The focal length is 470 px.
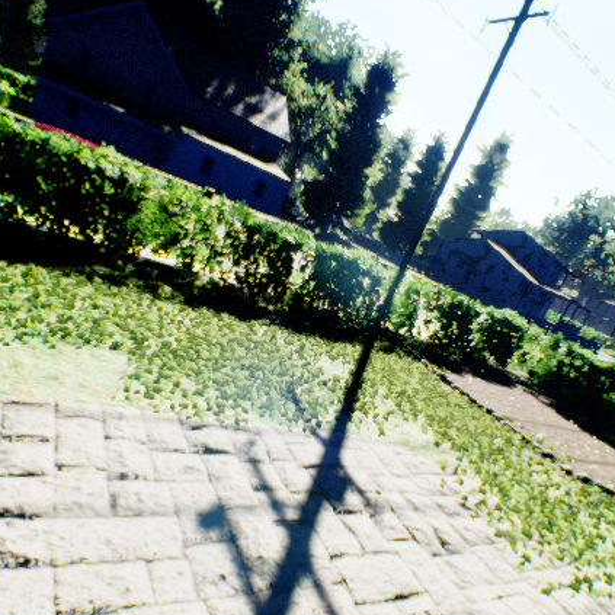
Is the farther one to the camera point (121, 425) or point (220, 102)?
point (220, 102)

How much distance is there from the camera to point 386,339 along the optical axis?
482 inches

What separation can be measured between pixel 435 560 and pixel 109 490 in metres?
2.92

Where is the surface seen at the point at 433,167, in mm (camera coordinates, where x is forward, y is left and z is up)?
(54990, -14994, 16281)

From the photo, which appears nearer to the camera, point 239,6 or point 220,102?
point 220,102

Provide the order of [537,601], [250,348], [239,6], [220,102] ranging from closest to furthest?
[537,601]
[250,348]
[220,102]
[239,6]

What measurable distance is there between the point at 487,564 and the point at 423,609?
127 centimetres

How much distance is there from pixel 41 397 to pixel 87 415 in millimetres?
432

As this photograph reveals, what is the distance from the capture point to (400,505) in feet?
15.9

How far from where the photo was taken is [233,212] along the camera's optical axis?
31.5 ft

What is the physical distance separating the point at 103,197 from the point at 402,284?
7990 millimetres

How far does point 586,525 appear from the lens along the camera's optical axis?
624 cm

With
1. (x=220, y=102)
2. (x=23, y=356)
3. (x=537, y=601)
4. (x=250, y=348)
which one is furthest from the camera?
(x=220, y=102)

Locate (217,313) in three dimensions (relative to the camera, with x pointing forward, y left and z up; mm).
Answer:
(8572, 1627, -126)

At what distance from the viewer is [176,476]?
389cm

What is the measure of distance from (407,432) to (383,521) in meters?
2.57

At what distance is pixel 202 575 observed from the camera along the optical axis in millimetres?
3047

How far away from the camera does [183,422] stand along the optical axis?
4.72 meters

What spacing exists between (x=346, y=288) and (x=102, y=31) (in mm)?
37448

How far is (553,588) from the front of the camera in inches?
175

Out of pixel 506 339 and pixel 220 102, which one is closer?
pixel 506 339

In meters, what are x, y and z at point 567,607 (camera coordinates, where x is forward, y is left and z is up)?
(4.27, -2.52, -2.90)

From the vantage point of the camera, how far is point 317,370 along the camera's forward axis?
765 centimetres
